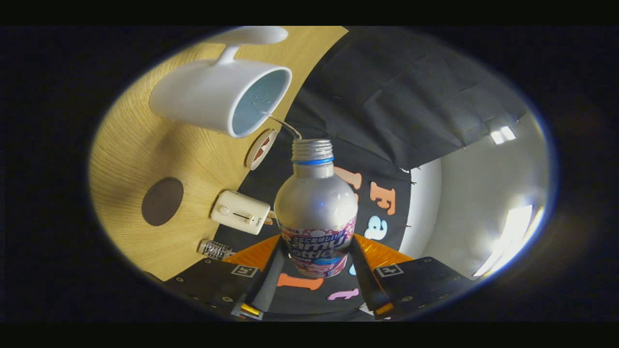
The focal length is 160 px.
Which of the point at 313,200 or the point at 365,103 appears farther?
the point at 365,103

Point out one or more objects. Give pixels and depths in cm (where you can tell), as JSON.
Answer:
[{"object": "silver bottle", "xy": [316, 212], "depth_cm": 9.8}, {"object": "table", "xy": [130, 154]}, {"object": "white cup", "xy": [217, 96]}]

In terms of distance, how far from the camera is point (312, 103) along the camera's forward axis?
76.5 cm

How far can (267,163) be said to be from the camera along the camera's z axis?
2.762 ft

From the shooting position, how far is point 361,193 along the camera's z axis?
3.255ft

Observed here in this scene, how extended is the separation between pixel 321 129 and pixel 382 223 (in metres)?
0.824

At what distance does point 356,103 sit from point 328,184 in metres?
0.800

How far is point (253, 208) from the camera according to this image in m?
0.476

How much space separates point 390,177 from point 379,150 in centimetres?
27.6

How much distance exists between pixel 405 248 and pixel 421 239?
30.8cm

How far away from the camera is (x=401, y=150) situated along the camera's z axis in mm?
973

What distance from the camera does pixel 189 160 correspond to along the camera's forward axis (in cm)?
19.1

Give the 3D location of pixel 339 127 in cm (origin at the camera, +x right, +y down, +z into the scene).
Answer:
(15.2, -36.6, 90.4)

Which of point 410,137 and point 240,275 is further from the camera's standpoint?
point 410,137

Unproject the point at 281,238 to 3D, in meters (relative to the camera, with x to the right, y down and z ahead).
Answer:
(-0.031, 0.063, 0.139)

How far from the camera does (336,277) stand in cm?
74.7

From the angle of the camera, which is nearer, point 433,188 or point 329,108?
point 329,108

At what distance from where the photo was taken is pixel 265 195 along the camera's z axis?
79.3 cm
